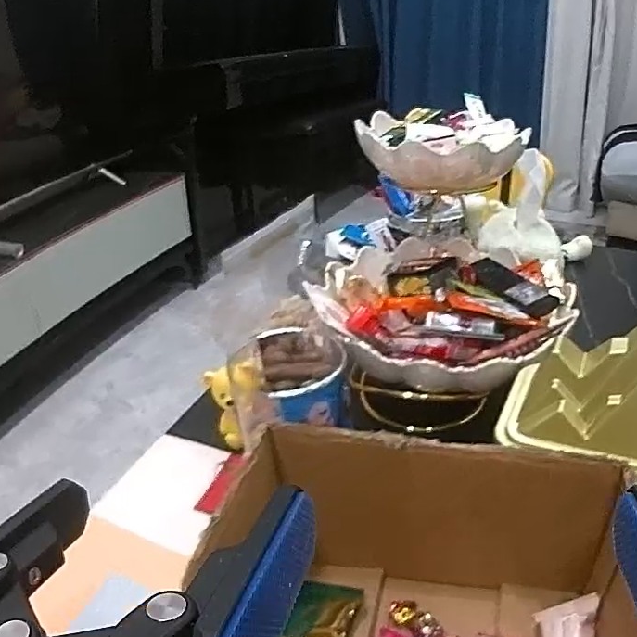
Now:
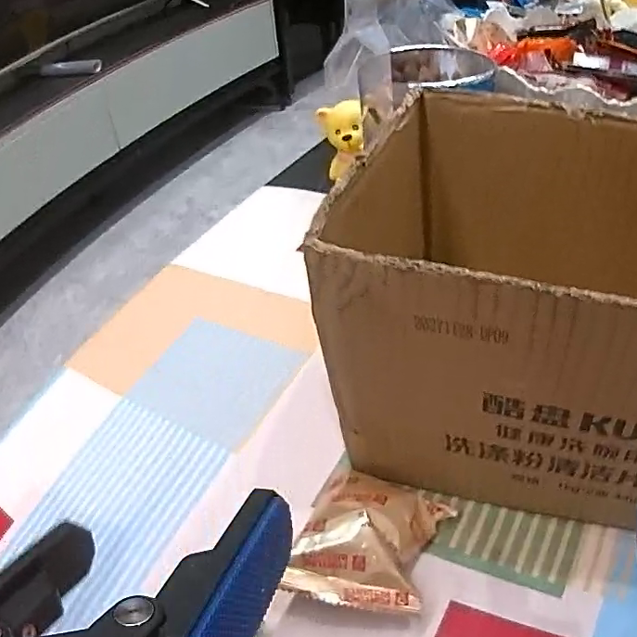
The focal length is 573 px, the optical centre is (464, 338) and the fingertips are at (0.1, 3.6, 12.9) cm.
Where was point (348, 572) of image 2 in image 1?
out of view
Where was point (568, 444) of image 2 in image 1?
out of view
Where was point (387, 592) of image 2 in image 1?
out of view
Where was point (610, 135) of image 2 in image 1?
[426, 459]
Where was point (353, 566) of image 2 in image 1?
out of view
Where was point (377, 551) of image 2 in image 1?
out of view
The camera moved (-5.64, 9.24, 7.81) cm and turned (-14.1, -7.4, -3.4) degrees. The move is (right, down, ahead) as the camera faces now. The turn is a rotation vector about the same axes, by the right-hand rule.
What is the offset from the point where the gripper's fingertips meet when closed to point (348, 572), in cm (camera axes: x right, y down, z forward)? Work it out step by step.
In image 1: out of view, so can't triangulate
Estimated depth ~ 22.7 cm
Right of the camera ~ -4.9 cm
Down from the camera ~ 10.0 cm
From the fingertips = (right, down, depth) - fingertips = (-4.9, 10.0, 22.7) - (0.1, 3.6, 12.9) = (-5.0, 6.4, 9.8) cm
Would the fingertips close on that exact spot? no
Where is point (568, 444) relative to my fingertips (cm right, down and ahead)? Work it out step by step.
In image 1: out of view, so can't triangulate
Estimated depth ~ 22.6 cm
Right of the camera ~ 4.2 cm
Down from the camera ~ 4.3 cm
From the fingertips = (right, down, depth) - fingertips = (4.2, 4.3, 22.6) - (0.1, 3.6, 12.9) = (4.1, 0.7, 9.7) cm
Would the fingertips close on that exact spot? no
